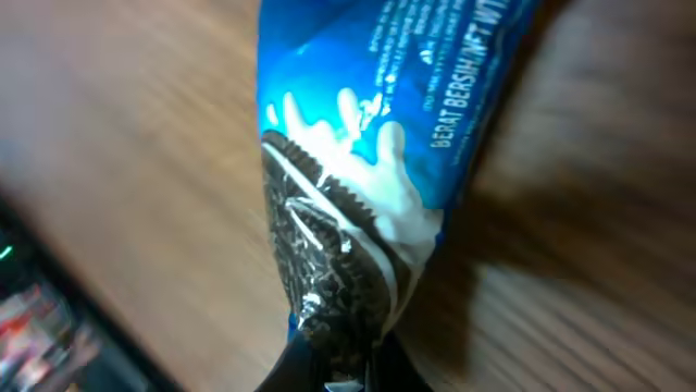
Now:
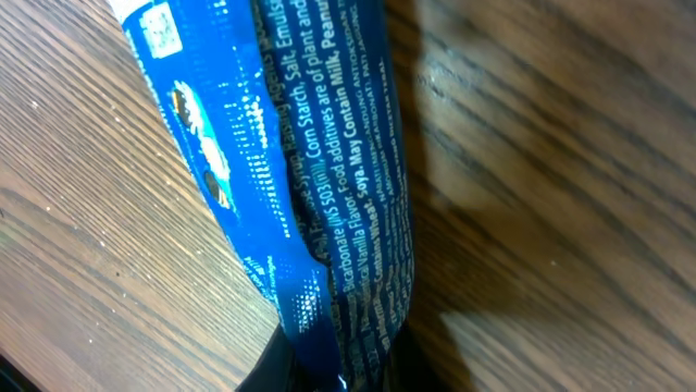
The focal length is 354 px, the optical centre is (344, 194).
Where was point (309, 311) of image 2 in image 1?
moved
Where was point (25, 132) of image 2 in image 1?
[82, 119]
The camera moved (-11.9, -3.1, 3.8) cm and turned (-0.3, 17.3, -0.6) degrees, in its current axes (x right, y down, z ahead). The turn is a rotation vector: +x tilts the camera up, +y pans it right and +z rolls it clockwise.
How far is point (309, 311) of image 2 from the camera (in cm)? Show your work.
Same point in image 1: it moved, so can't triangulate
Depth by eye ≈ 6.3 cm
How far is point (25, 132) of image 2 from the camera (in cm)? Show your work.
Same point in image 1: (82, 119)
Lens distortion: small
Without the rotation = (82, 119) rotated by (0.3, -17.3, 0.6) degrees = (-139, 85)
Shift in x = -139 − 25 = -164 px
Pixels from centre = -139 − 344 = -483 px
Depth = (focal length × move right − pixels from centre × move ahead) / shift = (354 × (-11.9) − (-483) × 3.8) / (-164) = (-4212.6 − (-1835.4)) / (-164) = -2377.2 / (-164) = 14.5 cm
